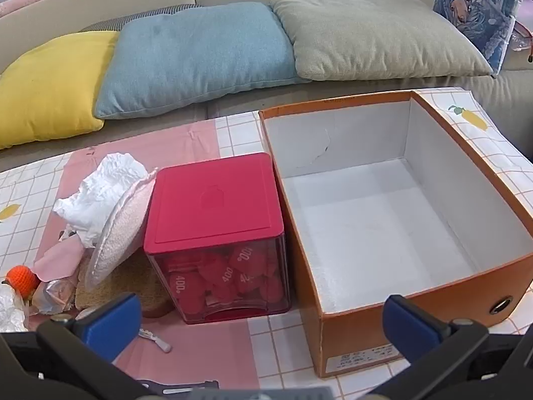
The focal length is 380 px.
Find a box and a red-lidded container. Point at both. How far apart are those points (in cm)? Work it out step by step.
Box: at (393, 206), depth ≈ 46.5 cm
Red-lidded container: at (214, 242), depth ≈ 30.0 cm
Offset across the image ≈ 20.8 cm
Depth offset = 46.5 - 30.0 = 16.5 cm
Distance = sqrt(offset across the image^2 + depth offset^2) = sqrt(20.8^2 + 16.5^2) = 26.5 cm
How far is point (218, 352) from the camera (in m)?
0.35
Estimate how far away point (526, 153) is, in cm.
86.7
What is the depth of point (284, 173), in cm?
51.8
